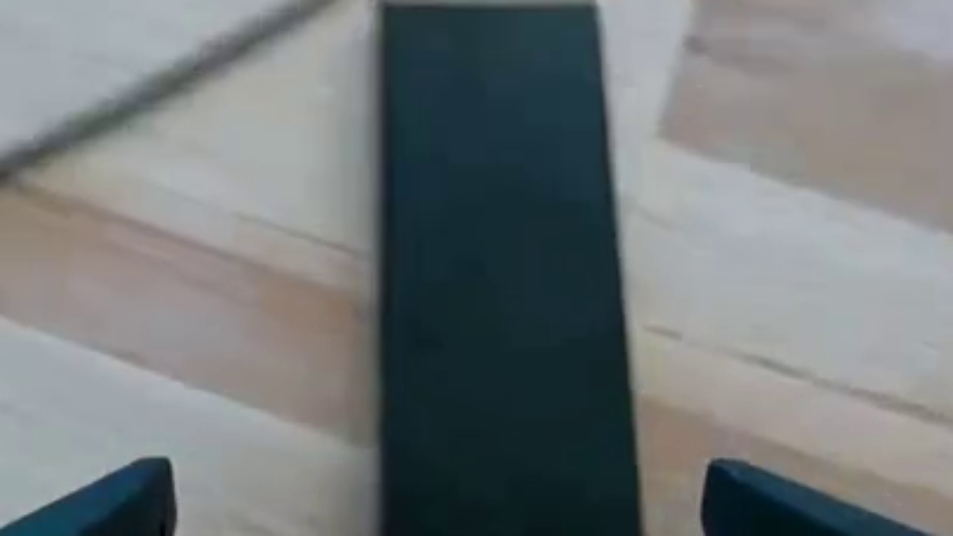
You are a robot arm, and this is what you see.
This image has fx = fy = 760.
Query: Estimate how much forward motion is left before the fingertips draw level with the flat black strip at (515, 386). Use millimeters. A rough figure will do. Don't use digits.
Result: Forty-one millimetres.
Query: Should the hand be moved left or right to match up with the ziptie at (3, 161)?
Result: Left.
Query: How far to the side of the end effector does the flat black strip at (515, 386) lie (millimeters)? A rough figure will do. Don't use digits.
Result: Right: seventeen millimetres.
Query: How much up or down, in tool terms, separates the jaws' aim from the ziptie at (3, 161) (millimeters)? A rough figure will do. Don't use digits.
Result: Up: thirty-nine millimetres.
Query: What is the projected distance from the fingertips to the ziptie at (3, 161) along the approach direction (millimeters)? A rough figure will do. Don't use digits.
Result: Seventy-two millimetres.
